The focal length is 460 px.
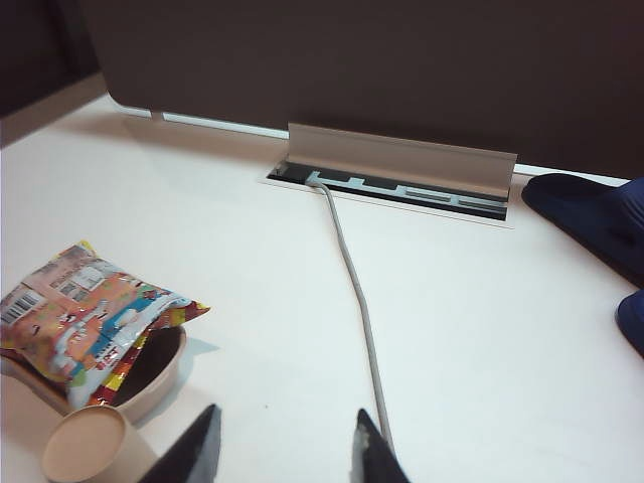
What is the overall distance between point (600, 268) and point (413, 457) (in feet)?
1.123

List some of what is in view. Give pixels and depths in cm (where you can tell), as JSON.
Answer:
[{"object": "grey cable", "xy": [357, 293]}, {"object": "paper cup", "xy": [86, 445], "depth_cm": 29.4}]

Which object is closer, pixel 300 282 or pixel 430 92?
pixel 300 282

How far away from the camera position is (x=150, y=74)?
0.856 m

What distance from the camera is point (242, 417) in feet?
1.353

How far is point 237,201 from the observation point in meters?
0.691

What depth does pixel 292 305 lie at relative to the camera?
0.519m

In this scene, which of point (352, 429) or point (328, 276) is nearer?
point (352, 429)

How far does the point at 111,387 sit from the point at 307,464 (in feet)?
0.552

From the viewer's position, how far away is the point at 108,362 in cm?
35.6

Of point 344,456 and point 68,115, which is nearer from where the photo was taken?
point 344,456

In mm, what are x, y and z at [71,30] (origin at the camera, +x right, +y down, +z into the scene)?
(-1718, -1406, 3080)

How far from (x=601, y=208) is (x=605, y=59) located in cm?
18.8

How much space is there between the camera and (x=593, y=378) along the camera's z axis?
0.433 meters

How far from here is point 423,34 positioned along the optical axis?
630 millimetres

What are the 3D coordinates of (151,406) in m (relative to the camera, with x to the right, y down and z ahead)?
(-0.157, 0.148, 0.409)

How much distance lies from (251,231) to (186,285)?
12.1 centimetres

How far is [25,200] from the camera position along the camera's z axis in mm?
709
